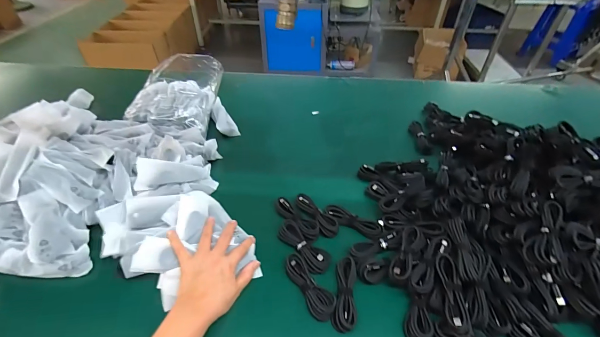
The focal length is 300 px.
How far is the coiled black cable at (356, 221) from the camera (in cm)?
55.7
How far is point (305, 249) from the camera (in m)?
0.509
